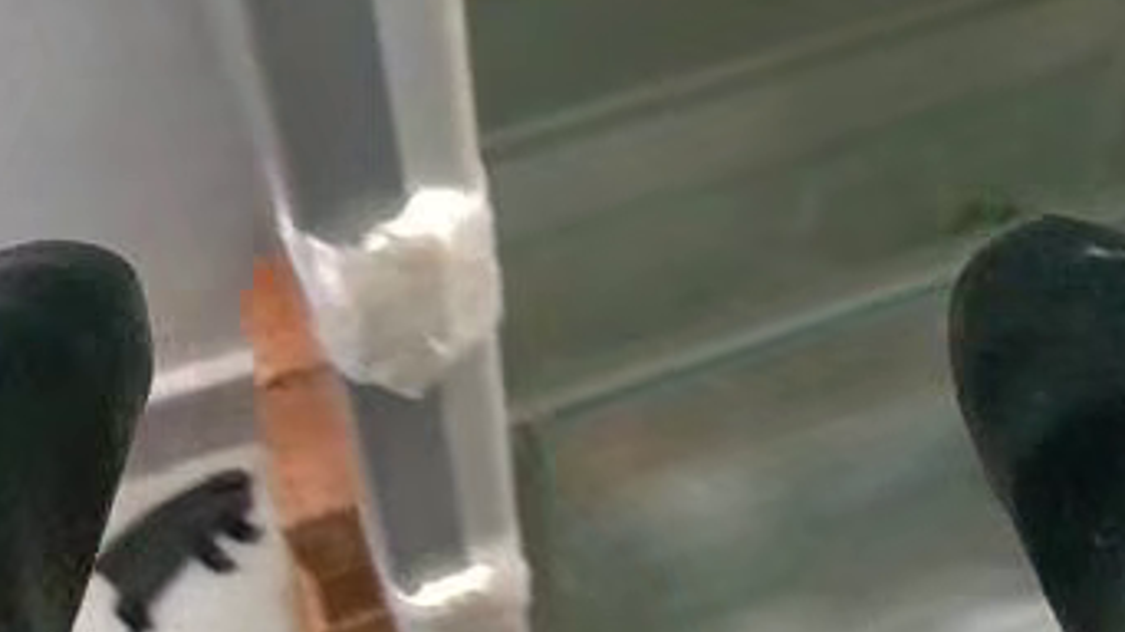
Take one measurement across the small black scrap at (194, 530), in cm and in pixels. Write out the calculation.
True size ≈ 12.6 cm
Edges: (118, 617), (244, 474)
Size in pixels = √((244 - 118)² + (617 - 474)²) = 191 px
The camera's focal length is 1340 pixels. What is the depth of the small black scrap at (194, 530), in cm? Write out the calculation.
Distance from the camera = focal length · true size / size in pixels = 1340 · 12.6 / 191 = 88.4 cm
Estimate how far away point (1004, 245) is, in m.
0.098
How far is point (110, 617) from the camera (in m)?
0.886
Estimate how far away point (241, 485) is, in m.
0.944
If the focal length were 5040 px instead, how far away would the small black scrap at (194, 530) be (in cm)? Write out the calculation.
Distance from the camera = focal length · true size / size in pixels = 5040 · 12.6 / 191 = 332.5 cm
